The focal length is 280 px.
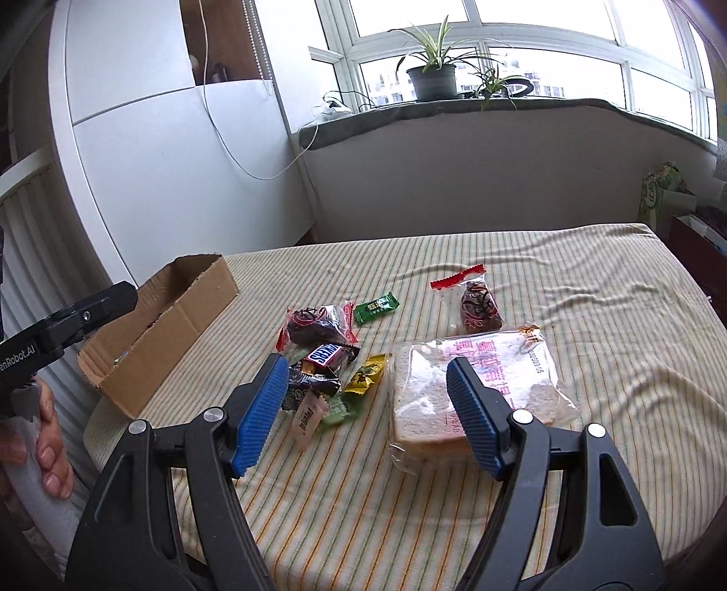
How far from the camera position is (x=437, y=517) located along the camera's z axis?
4.67 inches

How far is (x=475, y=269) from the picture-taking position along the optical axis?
244 millimetres

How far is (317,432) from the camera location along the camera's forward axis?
186 millimetres

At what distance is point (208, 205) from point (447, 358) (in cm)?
55.1

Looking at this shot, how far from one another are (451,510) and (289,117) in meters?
0.93

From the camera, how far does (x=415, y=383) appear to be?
16.6cm

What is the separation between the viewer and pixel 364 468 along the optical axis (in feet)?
0.51

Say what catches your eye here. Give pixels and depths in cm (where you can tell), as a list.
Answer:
- window (545,46)
- striped tablecloth (591,318): 19.6 cm

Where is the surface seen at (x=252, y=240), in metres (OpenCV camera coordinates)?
(-0.277, -0.117, 0.640)

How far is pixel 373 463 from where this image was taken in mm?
158

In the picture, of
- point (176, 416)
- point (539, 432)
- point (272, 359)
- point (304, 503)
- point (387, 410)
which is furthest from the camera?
point (176, 416)

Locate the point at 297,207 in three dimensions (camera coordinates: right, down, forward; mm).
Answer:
(-206, -244, 811)

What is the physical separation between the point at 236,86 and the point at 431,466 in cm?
80.6

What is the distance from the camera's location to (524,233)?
0.33 m

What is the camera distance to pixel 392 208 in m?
0.79

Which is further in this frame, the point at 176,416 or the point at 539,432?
the point at 176,416

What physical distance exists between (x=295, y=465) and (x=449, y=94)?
0.84 meters

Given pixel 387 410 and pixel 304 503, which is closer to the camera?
pixel 304 503
